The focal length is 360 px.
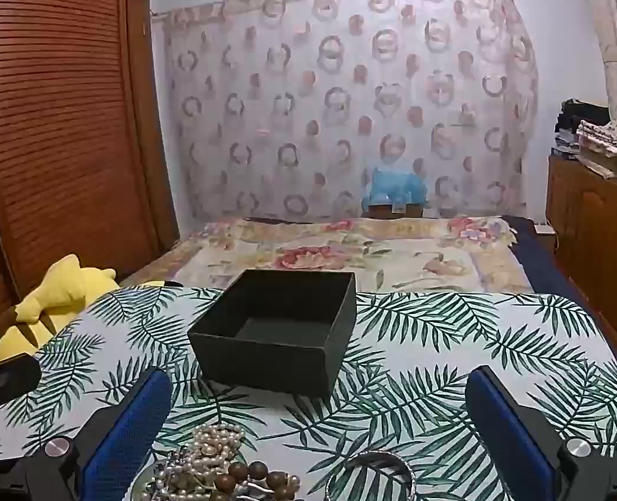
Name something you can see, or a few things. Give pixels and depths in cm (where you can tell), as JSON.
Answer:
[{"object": "silver bangle", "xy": [371, 488]}, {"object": "pearl necklace", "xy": [215, 441]}, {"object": "yellow plush toy", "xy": [51, 306], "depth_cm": 64.9}, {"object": "open black box", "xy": [277, 332]}]

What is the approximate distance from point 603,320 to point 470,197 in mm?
1070

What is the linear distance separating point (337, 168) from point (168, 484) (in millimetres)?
2099

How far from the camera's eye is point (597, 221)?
51.11 inches

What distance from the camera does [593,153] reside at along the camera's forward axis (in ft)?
4.28

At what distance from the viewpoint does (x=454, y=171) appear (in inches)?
78.54

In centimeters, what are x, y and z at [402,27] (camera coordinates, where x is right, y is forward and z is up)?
(53.0, 176.4, 130.5)

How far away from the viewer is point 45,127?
866mm

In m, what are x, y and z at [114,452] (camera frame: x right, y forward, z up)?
(-0.049, 0.070, -0.049)

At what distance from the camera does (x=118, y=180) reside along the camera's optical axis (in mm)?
1241

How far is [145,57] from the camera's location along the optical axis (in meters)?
1.99

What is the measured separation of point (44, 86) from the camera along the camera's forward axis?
2.720ft

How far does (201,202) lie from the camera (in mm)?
2440

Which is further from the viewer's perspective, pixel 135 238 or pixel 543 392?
pixel 135 238

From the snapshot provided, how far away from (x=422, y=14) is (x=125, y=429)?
2.27 meters

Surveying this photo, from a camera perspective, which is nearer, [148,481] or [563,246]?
[148,481]

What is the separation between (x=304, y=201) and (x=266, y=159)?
36.2cm

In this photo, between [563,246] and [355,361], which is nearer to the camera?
[355,361]
